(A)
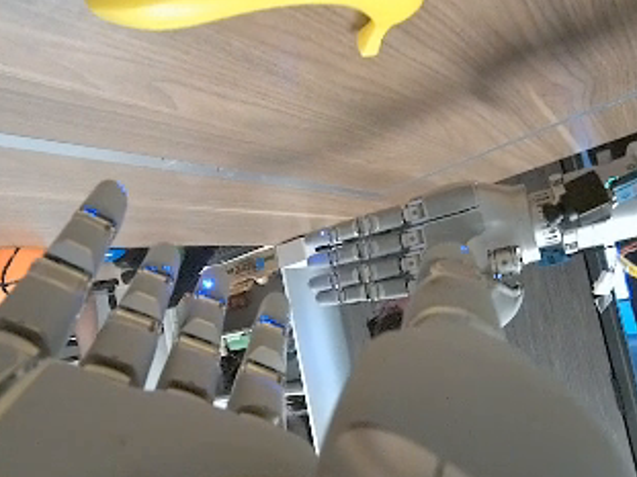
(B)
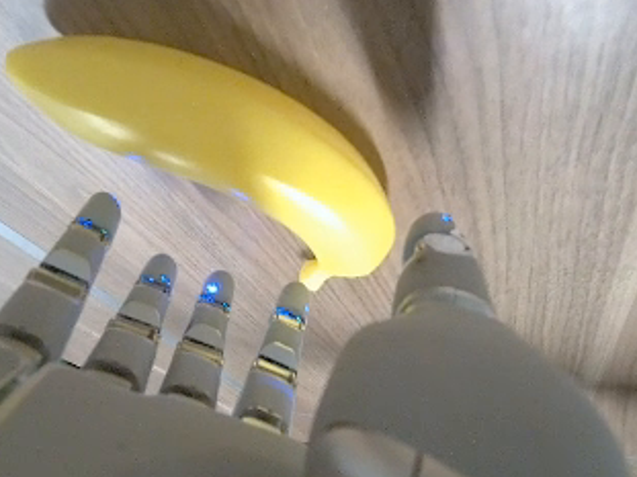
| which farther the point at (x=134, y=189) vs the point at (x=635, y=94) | the point at (x=134, y=189) |
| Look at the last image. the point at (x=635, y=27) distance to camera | 131 millimeters |
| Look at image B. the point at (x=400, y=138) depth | 173 millimeters |
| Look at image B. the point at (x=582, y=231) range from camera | 201 millimeters |
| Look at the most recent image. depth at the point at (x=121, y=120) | 134 millimeters |
